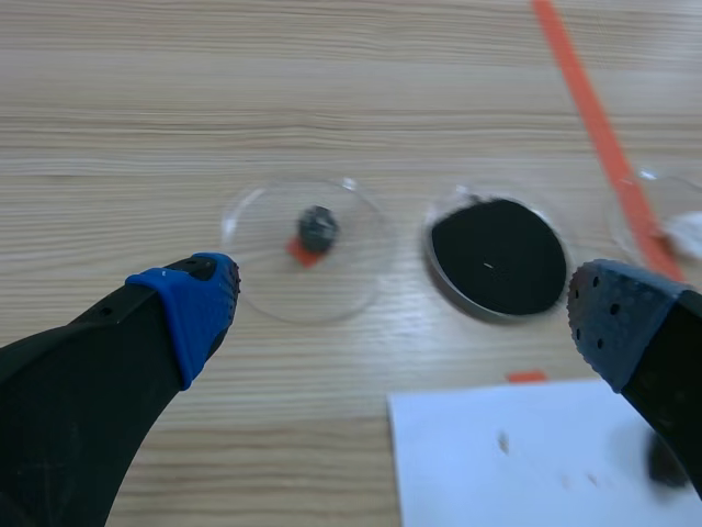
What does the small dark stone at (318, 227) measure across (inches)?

0.8 inches

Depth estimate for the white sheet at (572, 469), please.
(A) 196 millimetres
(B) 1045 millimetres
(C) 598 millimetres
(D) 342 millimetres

(A) 196 millimetres

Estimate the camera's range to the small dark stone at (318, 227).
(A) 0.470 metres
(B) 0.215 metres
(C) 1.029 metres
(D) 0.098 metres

(B) 0.215 metres

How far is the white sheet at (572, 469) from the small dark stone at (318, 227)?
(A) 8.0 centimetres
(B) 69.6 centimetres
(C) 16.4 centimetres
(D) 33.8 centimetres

(C) 16.4 centimetres

